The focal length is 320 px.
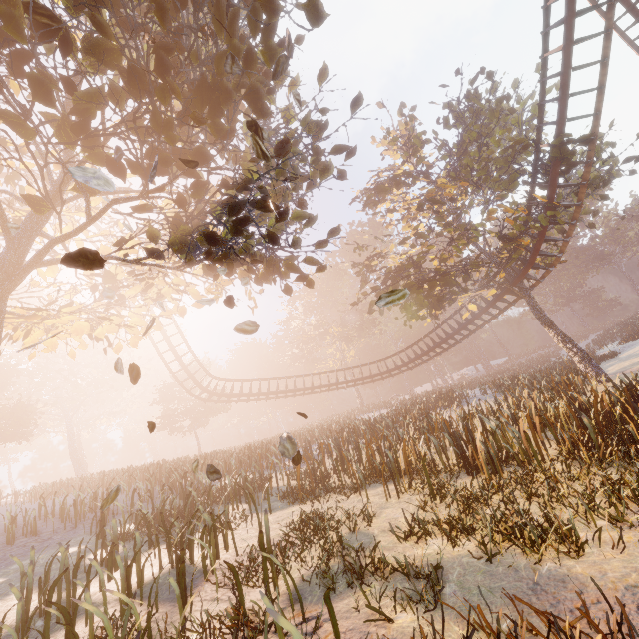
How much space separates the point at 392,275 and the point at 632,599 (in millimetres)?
17379

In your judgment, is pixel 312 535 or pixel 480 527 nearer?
pixel 480 527

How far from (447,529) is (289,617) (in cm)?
281

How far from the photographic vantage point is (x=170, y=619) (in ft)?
15.1

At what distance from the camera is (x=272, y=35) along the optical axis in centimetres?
393

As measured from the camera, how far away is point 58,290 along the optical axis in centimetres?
515

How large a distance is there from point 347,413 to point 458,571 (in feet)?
147

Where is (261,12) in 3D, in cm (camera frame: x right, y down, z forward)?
(-71, -374, 389)

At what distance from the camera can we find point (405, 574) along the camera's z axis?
13.6ft

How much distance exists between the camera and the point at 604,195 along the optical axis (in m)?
16.9

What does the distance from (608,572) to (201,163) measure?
7.45 metres

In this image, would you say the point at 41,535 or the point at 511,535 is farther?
the point at 41,535

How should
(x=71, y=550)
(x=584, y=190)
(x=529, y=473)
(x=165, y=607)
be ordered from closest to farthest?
(x=165, y=607) → (x=529, y=473) → (x=71, y=550) → (x=584, y=190)

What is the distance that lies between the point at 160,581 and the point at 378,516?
4397mm

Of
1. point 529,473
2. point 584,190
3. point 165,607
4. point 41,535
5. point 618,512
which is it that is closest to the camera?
point 618,512

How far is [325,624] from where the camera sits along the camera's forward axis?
12.3 ft

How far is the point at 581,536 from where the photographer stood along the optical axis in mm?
4207

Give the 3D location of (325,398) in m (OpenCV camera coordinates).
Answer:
(1.51, 18.42, 74.12)

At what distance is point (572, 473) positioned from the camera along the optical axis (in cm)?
589

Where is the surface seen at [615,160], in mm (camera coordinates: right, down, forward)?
(16041, -8629, 17312)

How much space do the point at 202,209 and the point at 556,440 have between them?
9.97 meters

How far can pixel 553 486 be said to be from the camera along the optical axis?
5.62m

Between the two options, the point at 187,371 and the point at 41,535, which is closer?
the point at 41,535
